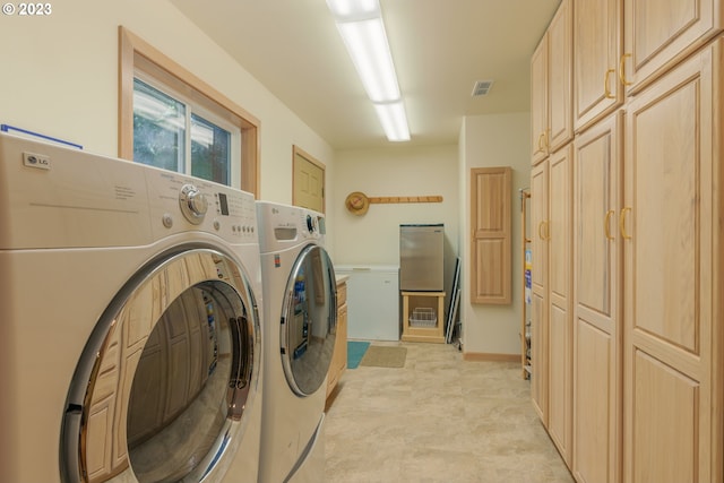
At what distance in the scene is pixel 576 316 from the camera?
161 centimetres

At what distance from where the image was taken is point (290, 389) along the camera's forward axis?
1.17 metres

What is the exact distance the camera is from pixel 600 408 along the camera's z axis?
1363 mm

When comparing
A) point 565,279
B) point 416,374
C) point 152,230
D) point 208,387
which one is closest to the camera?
point 152,230

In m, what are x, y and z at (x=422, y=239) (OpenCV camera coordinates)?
(0.74, -0.03, 4.35)

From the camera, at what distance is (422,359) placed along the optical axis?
3.62m

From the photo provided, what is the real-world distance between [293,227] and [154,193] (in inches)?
25.1

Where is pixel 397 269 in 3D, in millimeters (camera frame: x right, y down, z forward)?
(441, 350, 4387)

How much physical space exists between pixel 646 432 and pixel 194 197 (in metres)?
1.43

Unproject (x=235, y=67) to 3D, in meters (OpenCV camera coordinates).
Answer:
(-0.86, -1.18, 2.41)

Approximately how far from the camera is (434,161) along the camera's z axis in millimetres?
4727

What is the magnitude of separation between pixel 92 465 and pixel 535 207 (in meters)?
2.31

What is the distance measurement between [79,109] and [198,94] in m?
0.80

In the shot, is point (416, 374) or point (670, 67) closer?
point (670, 67)

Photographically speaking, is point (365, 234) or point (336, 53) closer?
point (336, 53)

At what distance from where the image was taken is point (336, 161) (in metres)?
4.94

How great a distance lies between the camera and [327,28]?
2.05 metres

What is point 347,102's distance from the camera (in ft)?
10.4

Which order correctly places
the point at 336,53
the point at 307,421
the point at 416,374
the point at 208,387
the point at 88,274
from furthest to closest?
the point at 416,374
the point at 336,53
the point at 307,421
the point at 208,387
the point at 88,274

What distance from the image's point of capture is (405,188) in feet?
15.7

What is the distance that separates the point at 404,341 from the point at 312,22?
11.3 ft

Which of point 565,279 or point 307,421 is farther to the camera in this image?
point 565,279

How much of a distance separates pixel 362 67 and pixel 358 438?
7.65ft
